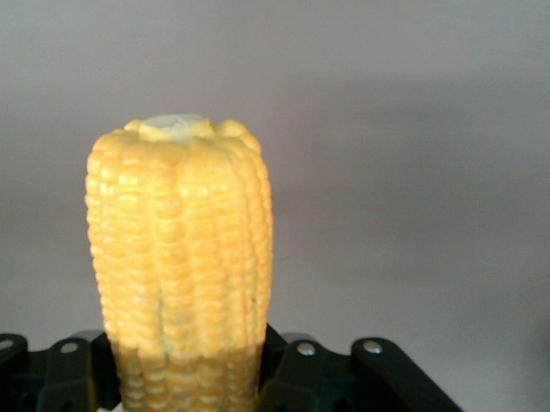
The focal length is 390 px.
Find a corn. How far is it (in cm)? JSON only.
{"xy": [179, 188], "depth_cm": 10.8}
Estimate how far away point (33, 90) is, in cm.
34.5
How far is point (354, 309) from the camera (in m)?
0.404
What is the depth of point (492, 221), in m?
0.365
